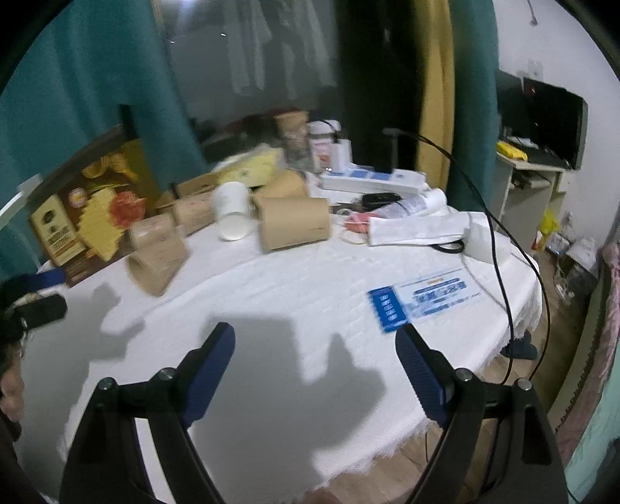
> So how far away from us is the point at column 476, row 147 in this picture (mm)?
The point at column 476, row 147 has a depth from the camera of 602 millimeters.
> Range to the point at column 224, row 195 (mm)?
Seen from the camera, the point at column 224, row 195 lies at a depth of 357 millimeters.
> The point at column 446, row 340 and the point at column 413, row 226: which one is nearer to the camera?
Between the point at column 446, row 340 and the point at column 413, row 226, the lens is nearest to the point at column 446, row 340.
> How far off is the point at column 381, row 258 from the point at column 290, row 235 (mm)?
Going straight from the point at column 290, row 235 to the point at column 381, row 258 covers 115 millimeters.
> how far is it the point at column 413, row 226 to the point at column 224, row 195
In mm, please.
Going straight from the point at column 413, row 226 to the point at column 224, row 195 covers 288 millimeters.
